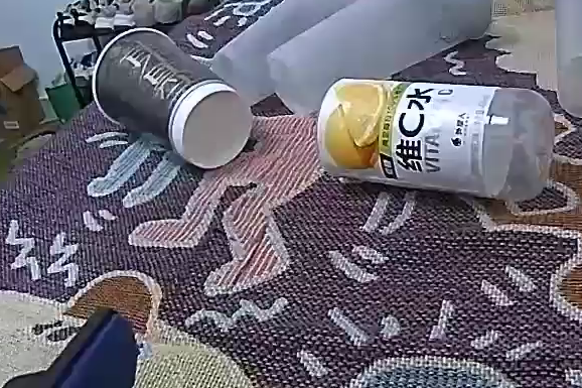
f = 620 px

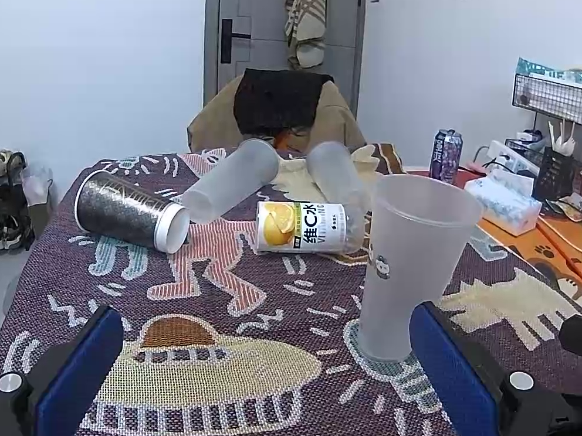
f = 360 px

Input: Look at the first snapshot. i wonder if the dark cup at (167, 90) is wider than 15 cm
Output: no
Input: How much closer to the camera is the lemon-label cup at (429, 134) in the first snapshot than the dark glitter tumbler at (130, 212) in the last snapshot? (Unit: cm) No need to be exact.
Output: 8
